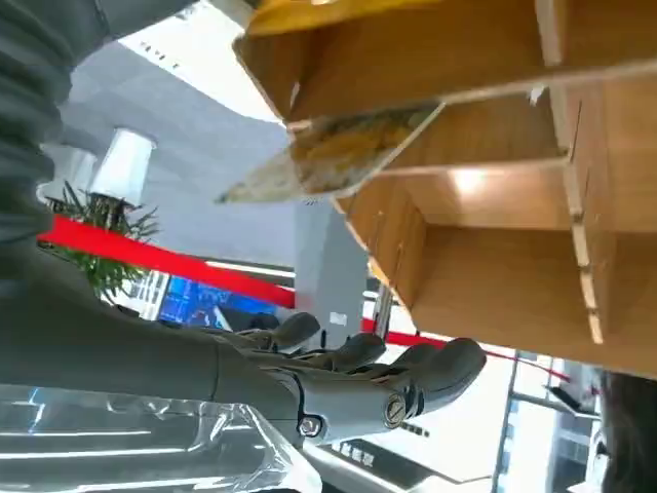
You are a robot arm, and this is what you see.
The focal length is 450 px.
camera to the surface at (479, 302) distance pls
1. 25 mm
2. 222 mm
3. 107 mm
4. 52 mm
2
what is distance of the surface at (332, 331) to the camera
1. 1176 mm
2. 2570 mm
1
What distance is the surface at (615, 206) from the camera at?
1. 532 mm
2. 371 mm
3. 259 mm
4. 181 mm
4
How much deeper does the surface at (570, 304) sit in the image than the surface at (429, 61)?
1. 42 mm
2. 103 mm
3. 163 mm
4. 66 mm
4
How far is the surface at (357, 259) from me, looking through this camera?
1. 1300 mm
2. 2014 mm
1
Distance of the surface at (295, 50) from the lens?
1. 110 mm
2. 166 mm
2
What's the 3D distance the surface at (429, 61) to the surface at (295, 50)?
1. 58 mm
2. 36 mm
1
